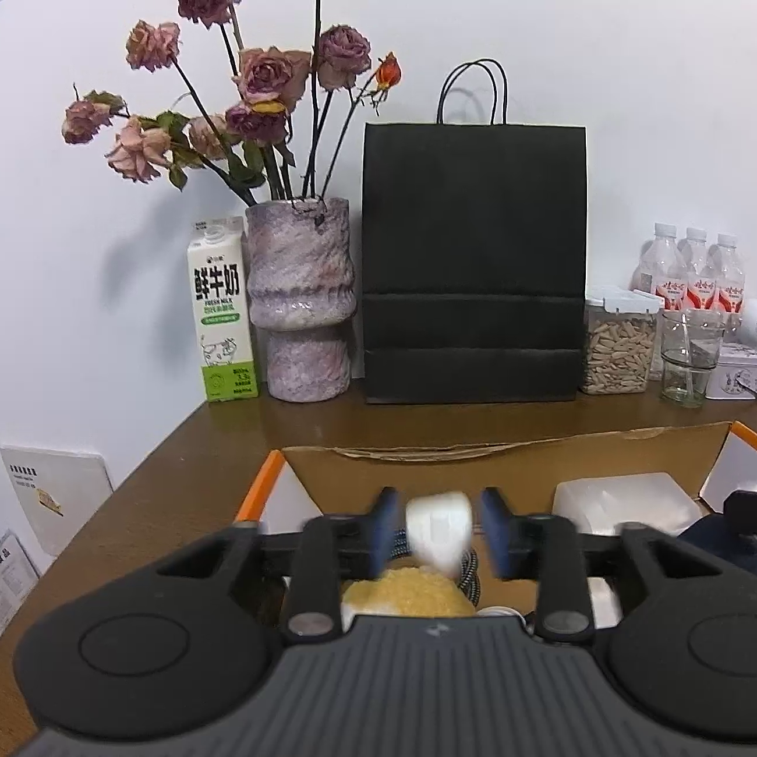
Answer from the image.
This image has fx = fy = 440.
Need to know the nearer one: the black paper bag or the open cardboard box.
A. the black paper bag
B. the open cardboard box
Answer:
B
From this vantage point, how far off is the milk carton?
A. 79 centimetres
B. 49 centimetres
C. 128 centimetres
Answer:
B
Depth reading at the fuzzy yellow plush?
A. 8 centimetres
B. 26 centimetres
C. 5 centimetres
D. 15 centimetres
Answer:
D
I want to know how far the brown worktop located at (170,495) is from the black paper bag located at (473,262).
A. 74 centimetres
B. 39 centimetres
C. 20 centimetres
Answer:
B
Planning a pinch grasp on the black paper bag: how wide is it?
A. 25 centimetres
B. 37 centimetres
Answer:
A
